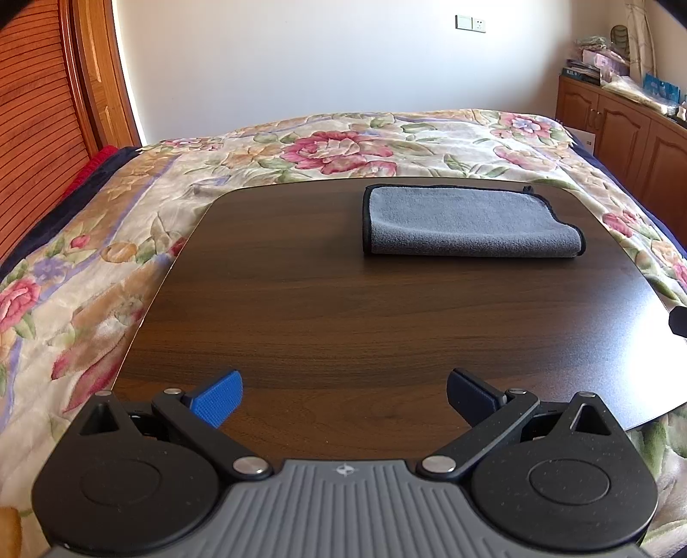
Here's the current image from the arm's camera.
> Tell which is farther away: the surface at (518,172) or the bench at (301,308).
The surface at (518,172).
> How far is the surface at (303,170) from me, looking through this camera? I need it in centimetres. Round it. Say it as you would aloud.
Sixty-one centimetres.
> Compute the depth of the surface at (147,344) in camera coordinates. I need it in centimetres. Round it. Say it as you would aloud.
Twenty-nine centimetres.
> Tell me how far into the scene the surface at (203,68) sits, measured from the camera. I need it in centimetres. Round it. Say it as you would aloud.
One hundred twenty-five centimetres.
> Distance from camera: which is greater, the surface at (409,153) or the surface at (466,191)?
The surface at (409,153).
